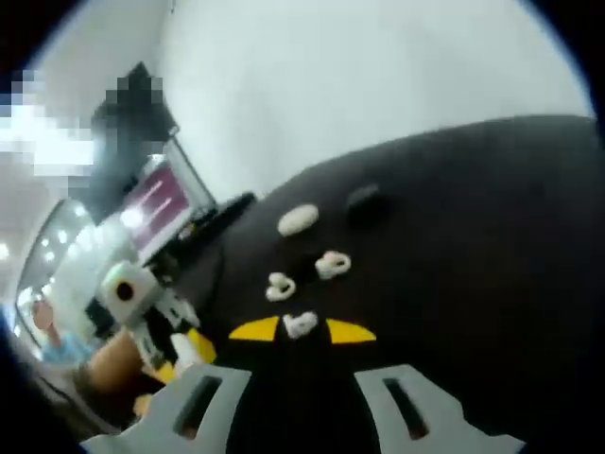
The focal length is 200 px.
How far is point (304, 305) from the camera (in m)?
0.154
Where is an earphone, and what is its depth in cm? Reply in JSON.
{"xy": [300, 323], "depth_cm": 12.2}
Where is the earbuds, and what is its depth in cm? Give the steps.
Location: (280, 284)
Endpoints: (281, 272), (281, 300)
Size in pixels = 300 − 272 = 28 px
True size ≈ 2.6 cm
Distance = focal length × true size / size in pixels = 200 × 2.6 / 28 = 18.6 cm
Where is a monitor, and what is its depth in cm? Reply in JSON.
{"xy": [155, 202], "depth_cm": 59.2}
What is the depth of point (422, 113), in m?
0.379
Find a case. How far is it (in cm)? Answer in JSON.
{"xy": [185, 350], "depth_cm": 9.8}
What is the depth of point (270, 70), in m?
0.549
